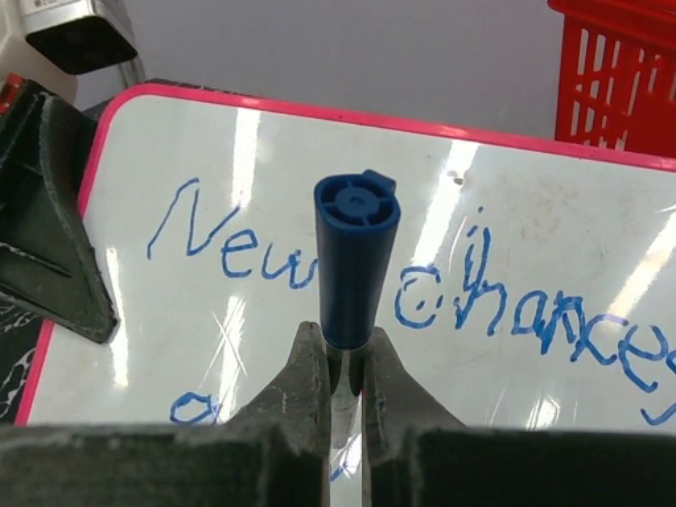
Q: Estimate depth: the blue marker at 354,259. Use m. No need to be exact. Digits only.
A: 0.08
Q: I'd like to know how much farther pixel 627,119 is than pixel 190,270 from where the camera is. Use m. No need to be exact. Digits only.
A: 0.07
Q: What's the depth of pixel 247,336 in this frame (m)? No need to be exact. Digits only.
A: 0.25
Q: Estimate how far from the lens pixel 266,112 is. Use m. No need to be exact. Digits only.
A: 0.27
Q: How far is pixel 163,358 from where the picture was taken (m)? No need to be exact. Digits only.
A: 0.25
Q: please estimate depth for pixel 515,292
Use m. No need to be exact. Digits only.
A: 0.23
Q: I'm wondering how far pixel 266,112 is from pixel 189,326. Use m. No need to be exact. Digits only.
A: 0.11
